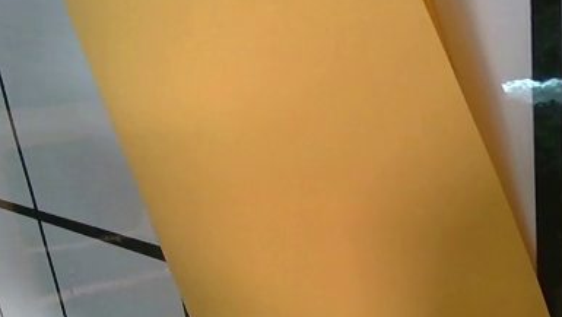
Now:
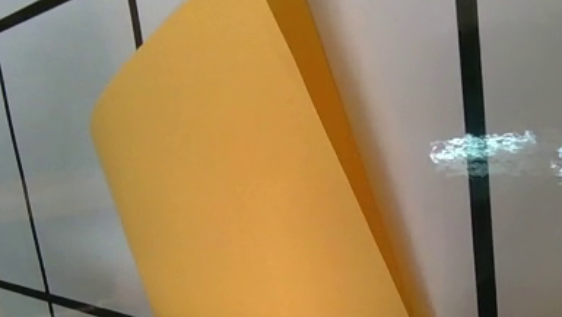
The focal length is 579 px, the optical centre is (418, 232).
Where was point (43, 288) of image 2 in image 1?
[35, 209]
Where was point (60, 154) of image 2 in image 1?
[39, 52]
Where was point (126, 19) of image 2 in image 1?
out of view
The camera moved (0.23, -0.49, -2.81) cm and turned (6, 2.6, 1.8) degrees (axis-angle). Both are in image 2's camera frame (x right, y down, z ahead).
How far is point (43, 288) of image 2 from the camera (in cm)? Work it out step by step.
In image 1: (35, 209)
Lens distortion: small
Without the rotation = (35, 209) rotated by (-6, -2.6, -1.8) degrees = (-5, 283)
Shift in x = -5 - 43 = -48 px
Pixels from centre = -5 - 418 = -423 px
Depth = (focal length × move right - pixels from centre × move ahead) / shift = (579 × 0.23 - (-423) × (-2.81)) / (-48) = (133.17 - 1188.63) / (-48) = -1055.46 / (-48) = 22.0 cm
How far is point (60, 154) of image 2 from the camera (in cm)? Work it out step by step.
In image 1: (39, 52)
Lens distortion: small
Without the rotation = (39, 52) rotated by (-6, -2.6, -1.8) degrees = (6, 124)
Shift in x = 6 - 60 = -54 px
Pixels from centre = 6 - 418 = -412 px
Depth = (focal length × move right - pixels from centre × move ahead) / shift = (579 × 0.23 - (-412) × (-2.81)) / (-54) = (133.17 - 1157.72) / (-54) = -1024.55 / (-54) = 19.0 cm
